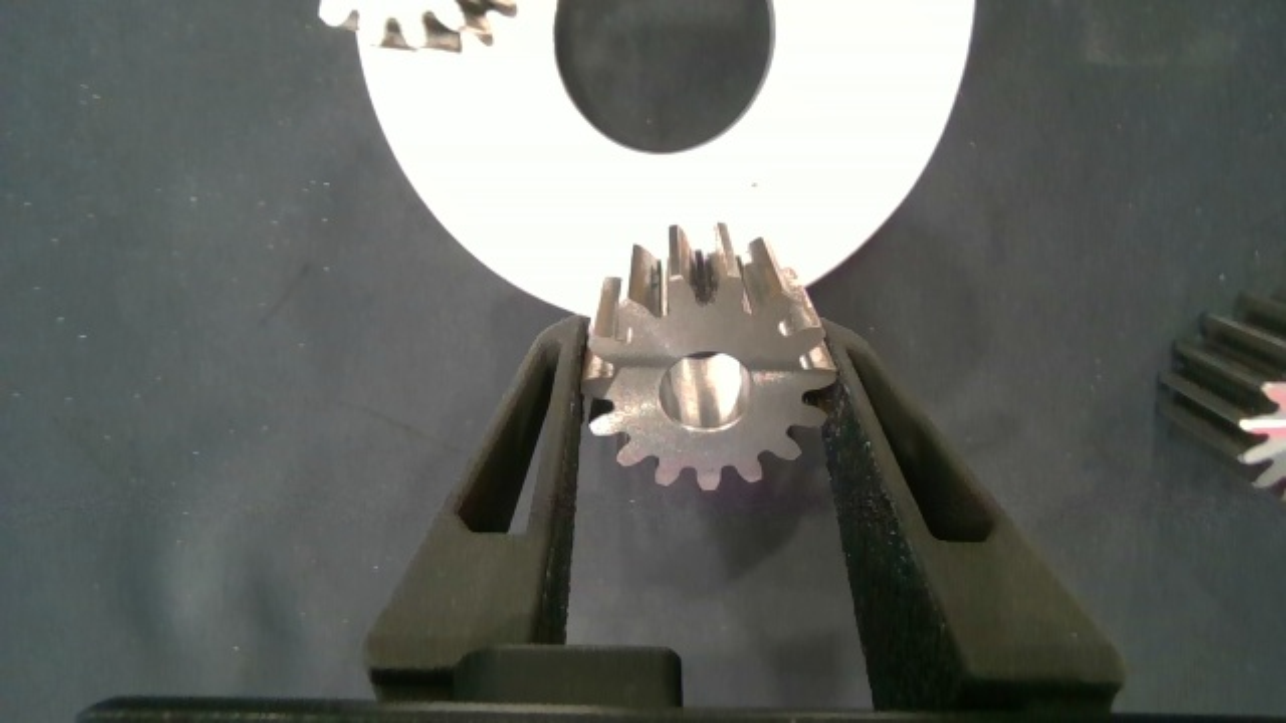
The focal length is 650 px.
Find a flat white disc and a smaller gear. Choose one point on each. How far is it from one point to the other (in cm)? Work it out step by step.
Flat white disc: at (463, 141), depth ≈ 15.8 cm
Smaller gear: at (708, 372), depth ≈ 11.3 cm
Offset in the image plane ≈ 7.8 cm
Depth offset = 15.8 − 11.3 = 4.5 cm
Total distance = √(offset in the image plane² + depth offset²) = √(7.8² + 4.5²) = 9.0 cm
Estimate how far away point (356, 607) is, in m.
0.222
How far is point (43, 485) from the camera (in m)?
0.202
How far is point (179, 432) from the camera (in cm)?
19.5
